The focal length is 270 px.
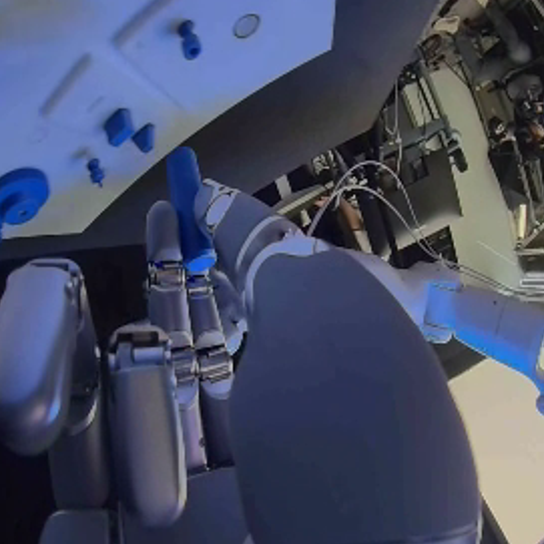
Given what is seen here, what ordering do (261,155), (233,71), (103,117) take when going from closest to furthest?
(103,117) → (233,71) → (261,155)

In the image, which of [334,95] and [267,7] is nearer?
[267,7]

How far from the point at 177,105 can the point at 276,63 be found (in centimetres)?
10.5

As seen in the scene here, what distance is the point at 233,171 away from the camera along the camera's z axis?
518 millimetres

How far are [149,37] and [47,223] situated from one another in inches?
9.62

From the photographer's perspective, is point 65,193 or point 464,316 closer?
point 65,193

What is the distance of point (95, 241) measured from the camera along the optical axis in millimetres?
424

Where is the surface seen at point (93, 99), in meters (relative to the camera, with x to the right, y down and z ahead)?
(-0.131, -0.108, 0.162)

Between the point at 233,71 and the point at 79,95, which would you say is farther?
the point at 233,71

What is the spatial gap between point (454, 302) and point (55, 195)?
56.5 centimetres

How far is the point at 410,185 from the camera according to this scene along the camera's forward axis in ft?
4.560

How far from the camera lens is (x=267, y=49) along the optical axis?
224mm

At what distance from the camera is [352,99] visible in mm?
435

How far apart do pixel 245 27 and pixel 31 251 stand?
14.75 inches

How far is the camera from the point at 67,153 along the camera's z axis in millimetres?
196

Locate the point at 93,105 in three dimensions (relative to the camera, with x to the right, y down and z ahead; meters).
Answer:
(-0.135, -0.107, 0.167)

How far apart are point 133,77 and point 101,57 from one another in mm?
33

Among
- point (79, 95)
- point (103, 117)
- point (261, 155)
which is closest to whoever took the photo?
point (79, 95)

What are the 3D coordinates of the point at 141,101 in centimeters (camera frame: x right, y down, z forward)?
(-10.8, -11.9, 19.8)

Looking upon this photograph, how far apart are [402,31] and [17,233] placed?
1.689 feet

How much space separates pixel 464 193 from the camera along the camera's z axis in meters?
2.540

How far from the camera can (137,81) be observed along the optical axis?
0.177 m

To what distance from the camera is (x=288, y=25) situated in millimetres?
205
